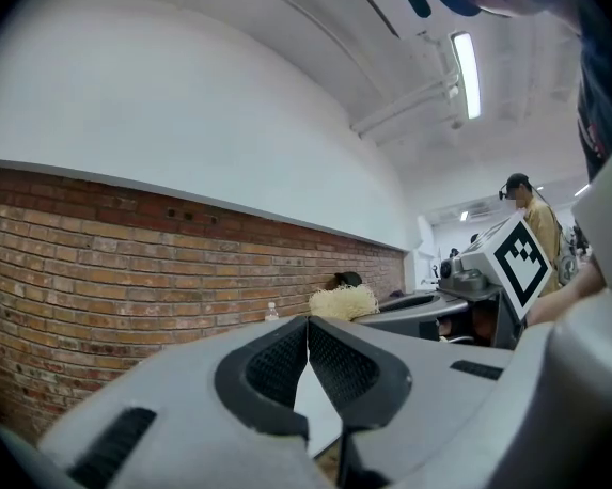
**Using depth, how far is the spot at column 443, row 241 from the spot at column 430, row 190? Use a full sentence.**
The spot at column 443, row 241 and the spot at column 430, row 190 sit about 3.53 m from each other.

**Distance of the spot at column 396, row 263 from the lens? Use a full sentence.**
The spot at column 396, row 263 is at a depth of 2.42 m.

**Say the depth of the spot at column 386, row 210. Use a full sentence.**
Along the camera's viewing axis, the spot at column 386, row 210 is 1.95 m out.

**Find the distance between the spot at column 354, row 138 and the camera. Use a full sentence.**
The spot at column 354, row 138 sits 1.67 m from the camera.

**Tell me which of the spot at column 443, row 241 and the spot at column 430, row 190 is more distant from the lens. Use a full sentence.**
Of the spot at column 443, row 241 and the spot at column 430, row 190, the more remote from the camera is the spot at column 443, row 241.

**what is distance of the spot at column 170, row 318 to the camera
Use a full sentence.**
Judging by eye, the spot at column 170, row 318 is 0.52 m from the camera.

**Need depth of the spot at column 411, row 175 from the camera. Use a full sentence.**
In camera coordinates, the spot at column 411, row 175 has a depth of 2.73 m.

